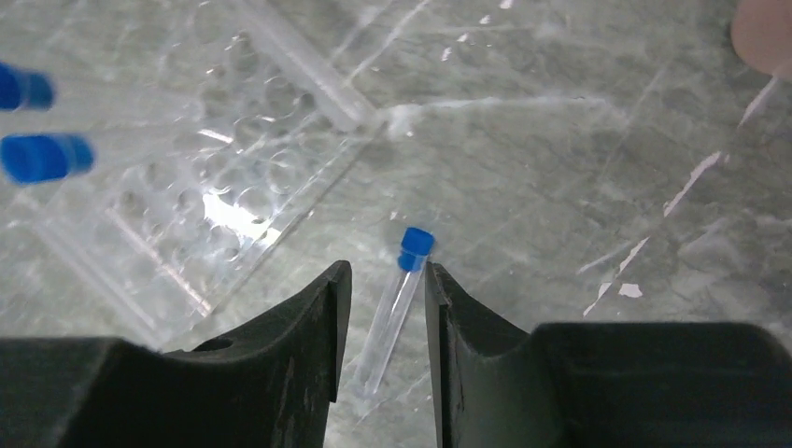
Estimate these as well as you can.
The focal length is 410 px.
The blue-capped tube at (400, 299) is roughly 1.4 cm across.
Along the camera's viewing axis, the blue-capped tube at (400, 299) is 18.5 cm out.
